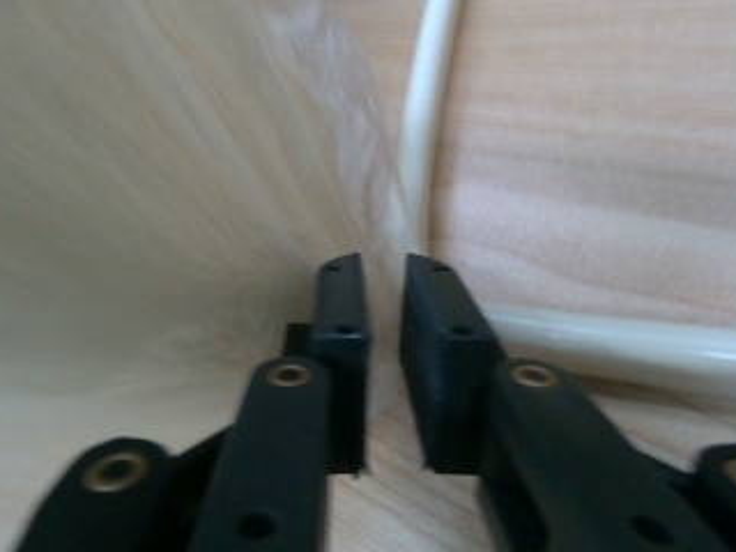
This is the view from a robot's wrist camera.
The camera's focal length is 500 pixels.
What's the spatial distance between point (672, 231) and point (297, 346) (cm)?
8.6 cm.
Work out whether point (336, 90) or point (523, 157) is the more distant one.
Point (336, 90).
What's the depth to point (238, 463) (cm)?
5.6 cm.
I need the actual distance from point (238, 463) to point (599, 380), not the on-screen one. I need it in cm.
6.5 cm.
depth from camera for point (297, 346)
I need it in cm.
8.9 cm.
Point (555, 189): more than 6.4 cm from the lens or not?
Yes.
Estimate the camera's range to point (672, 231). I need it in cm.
11.4 cm.
